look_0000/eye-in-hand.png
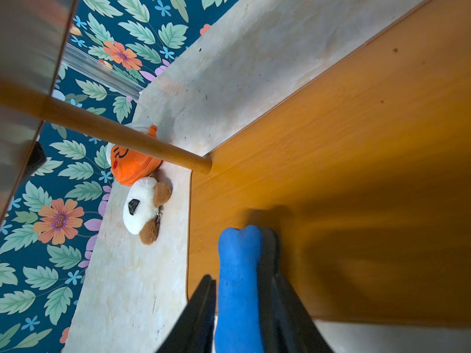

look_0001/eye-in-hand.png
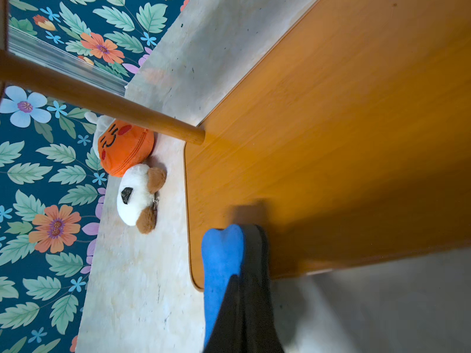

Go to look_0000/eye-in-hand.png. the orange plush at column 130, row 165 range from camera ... 28.7 cm.
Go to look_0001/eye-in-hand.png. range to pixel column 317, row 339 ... 9.7 cm.
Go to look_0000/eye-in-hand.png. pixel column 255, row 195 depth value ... 15.1 cm.
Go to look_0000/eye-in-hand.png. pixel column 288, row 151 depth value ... 14.1 cm.
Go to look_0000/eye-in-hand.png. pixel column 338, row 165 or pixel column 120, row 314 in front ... Pixel column 338, row 165.
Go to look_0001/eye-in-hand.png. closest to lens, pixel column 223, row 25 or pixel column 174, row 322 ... Pixel column 174, row 322.
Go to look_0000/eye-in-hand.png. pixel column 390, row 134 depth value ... 9.9 cm.
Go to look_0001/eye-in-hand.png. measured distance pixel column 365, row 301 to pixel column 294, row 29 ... 15.4 cm.
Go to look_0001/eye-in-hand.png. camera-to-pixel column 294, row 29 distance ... 13.4 cm.
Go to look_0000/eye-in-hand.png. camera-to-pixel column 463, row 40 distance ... 9.0 cm.
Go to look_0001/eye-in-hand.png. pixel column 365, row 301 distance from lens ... 8.6 cm.
